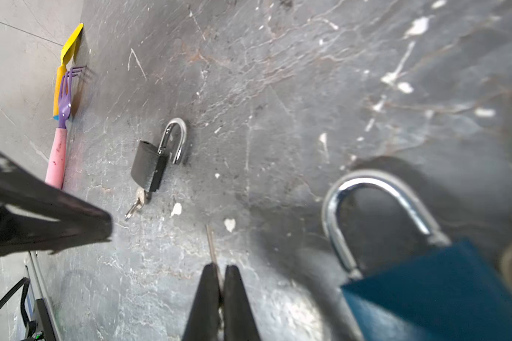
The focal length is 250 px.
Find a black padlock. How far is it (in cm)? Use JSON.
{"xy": [151, 158], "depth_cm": 18.9}
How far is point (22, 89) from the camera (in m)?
0.561
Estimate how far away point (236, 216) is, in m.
0.132
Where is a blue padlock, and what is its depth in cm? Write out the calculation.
Pixel: (437, 306)
Opposite edges: (363, 336), (473, 246)
Size in the image = sqrt((473 - 363)^2 + (336 - 246)^2) = 142 px
True size ≈ 3.8 cm
Distance = focal length * true size / size in the image = 250 * 3.8 / 142 = 6.7 cm
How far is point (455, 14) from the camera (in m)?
0.079
